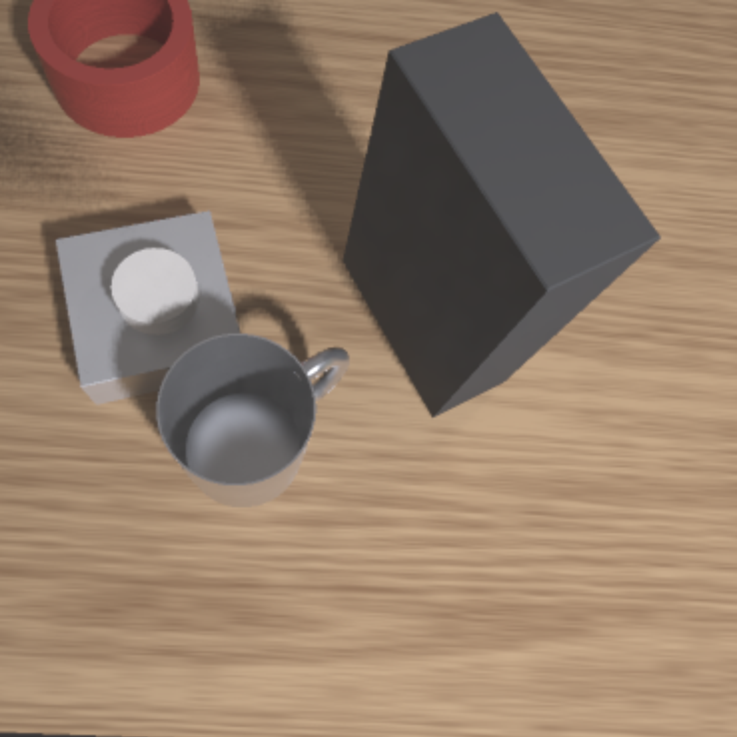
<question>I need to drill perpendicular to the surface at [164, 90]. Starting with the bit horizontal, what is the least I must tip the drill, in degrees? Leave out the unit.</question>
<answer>0</answer>
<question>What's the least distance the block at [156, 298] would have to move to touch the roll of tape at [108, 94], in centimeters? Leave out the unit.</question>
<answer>8.7</answer>
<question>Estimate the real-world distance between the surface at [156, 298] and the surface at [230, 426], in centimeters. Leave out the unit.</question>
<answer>8.4</answer>
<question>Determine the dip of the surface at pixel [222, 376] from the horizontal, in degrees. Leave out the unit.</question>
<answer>88</answer>
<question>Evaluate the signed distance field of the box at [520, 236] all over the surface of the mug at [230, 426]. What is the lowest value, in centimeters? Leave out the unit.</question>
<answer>4.2</answer>
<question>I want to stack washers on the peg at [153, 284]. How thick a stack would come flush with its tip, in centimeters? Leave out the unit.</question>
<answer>1.7</answer>
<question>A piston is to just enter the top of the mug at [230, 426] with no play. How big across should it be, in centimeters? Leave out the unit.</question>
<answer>7.0</answer>
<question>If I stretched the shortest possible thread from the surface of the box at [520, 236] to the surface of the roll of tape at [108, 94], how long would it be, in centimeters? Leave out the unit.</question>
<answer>15.2</answer>
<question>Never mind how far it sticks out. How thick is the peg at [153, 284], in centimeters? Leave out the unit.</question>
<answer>4.5</answer>
